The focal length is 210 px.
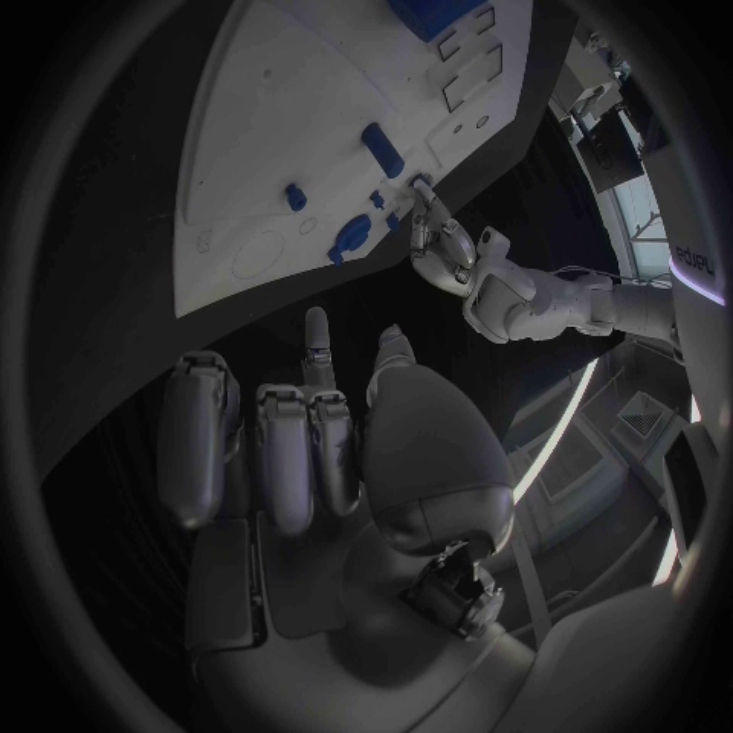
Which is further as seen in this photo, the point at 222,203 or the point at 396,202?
the point at 396,202

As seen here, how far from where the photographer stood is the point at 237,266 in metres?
0.179

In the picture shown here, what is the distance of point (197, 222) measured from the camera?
9.4cm

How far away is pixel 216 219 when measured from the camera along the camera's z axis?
10.4cm

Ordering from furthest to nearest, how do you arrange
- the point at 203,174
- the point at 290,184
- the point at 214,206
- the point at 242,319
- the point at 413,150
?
the point at 242,319 → the point at 413,150 → the point at 290,184 → the point at 214,206 → the point at 203,174

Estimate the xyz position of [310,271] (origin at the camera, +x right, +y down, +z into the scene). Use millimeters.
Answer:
(-91, -132, 339)

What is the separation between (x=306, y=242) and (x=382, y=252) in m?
0.333

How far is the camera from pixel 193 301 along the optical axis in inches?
6.42

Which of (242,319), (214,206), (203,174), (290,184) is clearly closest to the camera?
(203,174)

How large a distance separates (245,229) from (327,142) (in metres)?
0.091

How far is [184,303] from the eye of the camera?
0.153 metres

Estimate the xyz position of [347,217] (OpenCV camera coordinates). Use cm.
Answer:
(-2.1, -16.1, 25.3)

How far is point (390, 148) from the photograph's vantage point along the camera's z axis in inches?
4.79

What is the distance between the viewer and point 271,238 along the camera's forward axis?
0.605 feet

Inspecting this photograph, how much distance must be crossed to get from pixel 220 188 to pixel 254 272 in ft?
0.433

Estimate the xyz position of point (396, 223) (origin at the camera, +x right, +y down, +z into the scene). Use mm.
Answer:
(63, -213, 349)

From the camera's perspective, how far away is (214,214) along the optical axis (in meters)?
0.100

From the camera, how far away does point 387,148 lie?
0.122m

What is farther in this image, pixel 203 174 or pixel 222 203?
pixel 222 203

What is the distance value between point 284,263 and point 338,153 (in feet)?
0.484

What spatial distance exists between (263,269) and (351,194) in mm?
128

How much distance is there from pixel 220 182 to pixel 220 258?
8.2 cm
